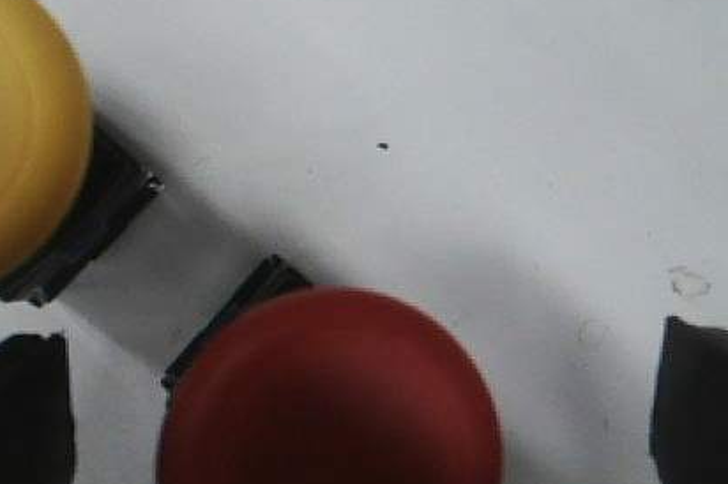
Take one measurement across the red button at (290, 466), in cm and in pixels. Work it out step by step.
True size: about 3.8 cm
Edge pixels: (158, 466), (500, 466)
Apparent size = 500 - 158 = 342 px
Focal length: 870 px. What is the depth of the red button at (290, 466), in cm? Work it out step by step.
Distance from the camera = focal length * true size / apparent size = 870 * 3.8 / 342 = 9.7 cm
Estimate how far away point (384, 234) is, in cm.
17.5
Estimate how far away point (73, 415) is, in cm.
10.7
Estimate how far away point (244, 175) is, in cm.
17.1
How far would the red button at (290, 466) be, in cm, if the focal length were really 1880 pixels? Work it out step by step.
Distance from the camera = focal length * true size / apparent size = 1880 * 3.8 / 342 = 20.9 cm
